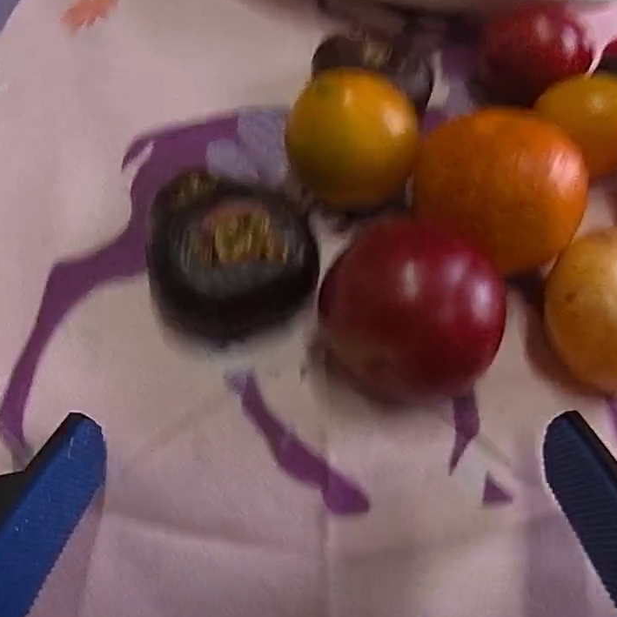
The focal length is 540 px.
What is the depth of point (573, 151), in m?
0.127
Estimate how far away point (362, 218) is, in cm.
15.6
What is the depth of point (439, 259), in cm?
10.7
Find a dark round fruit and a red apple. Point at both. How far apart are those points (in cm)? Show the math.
Dark round fruit: at (232, 254), depth ~ 12.5 cm
Red apple: at (412, 299), depth ~ 10.4 cm
Difference in the image plane ~ 4.0 cm
Depth difference = 12.5 - 10.4 = 2.1 cm
Total distance = sqrt(difference in the image plane**2 + depth difference**2) = sqrt(4.0**2 + 2.1**2) = 4.5 cm
